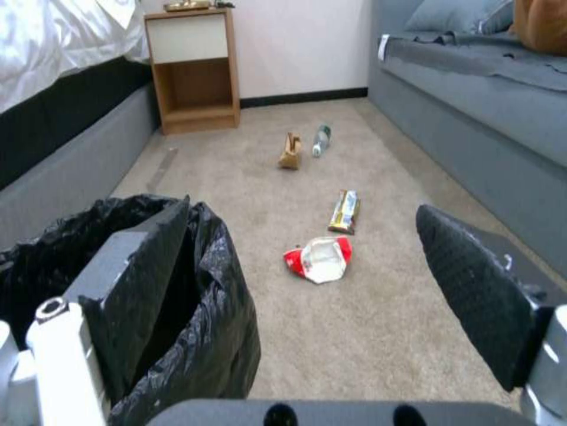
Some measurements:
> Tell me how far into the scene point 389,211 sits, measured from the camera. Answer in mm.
882 millimetres
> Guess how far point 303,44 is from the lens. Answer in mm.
1745 millimetres
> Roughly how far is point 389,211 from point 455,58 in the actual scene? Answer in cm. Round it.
42 centimetres
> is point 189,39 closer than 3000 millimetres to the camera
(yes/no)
Yes
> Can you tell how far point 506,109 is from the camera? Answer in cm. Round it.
71 centimetres
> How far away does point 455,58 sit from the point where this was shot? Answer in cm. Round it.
90 centimetres
